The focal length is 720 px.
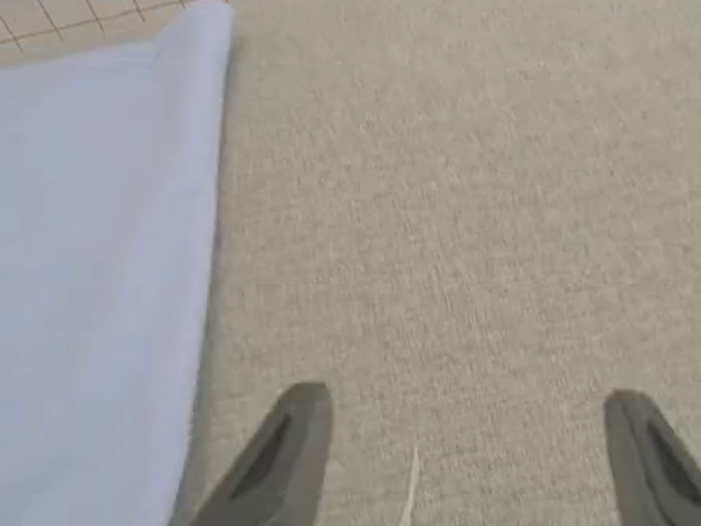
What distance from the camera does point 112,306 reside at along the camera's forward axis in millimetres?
236

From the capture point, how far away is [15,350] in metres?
0.23

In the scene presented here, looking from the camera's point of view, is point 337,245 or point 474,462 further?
point 337,245

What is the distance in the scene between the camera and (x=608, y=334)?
0.659 feet

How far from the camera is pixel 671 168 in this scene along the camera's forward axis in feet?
0.79

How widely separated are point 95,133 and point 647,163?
0.22m

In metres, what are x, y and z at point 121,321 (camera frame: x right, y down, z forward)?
(-0.070, 0.019, 0.231)

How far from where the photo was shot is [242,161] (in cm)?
28.1

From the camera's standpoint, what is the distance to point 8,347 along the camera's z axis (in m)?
0.23

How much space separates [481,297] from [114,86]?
20.6cm

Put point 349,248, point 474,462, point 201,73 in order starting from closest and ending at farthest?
point 474,462 < point 349,248 < point 201,73

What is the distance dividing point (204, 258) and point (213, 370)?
46mm

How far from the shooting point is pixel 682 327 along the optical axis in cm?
20.0

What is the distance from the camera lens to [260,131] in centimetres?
29.3

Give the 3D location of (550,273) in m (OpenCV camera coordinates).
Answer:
(0.062, 0.003, 0.218)

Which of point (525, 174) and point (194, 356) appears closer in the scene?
point (194, 356)

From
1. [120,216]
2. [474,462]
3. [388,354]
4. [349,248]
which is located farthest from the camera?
[120,216]

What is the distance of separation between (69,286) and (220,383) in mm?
71

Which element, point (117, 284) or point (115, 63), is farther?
point (115, 63)

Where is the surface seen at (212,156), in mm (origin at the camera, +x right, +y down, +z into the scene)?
(-51, -40, 285)

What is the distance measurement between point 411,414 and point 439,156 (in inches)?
4.22

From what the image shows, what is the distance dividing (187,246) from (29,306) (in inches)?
2.08

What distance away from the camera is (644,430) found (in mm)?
91
